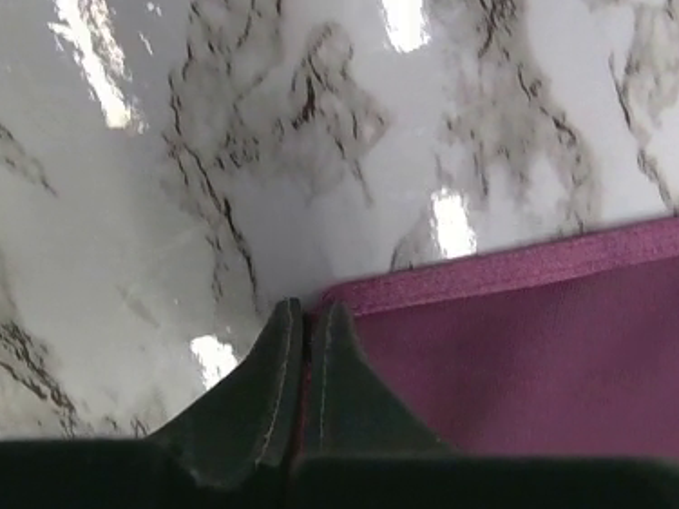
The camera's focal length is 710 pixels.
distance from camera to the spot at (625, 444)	17.0 cm
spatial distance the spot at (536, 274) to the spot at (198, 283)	7.2 cm
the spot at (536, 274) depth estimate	15.2 cm
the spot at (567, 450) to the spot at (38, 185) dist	13.1 cm
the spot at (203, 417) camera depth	8.8 cm
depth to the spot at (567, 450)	16.8 cm
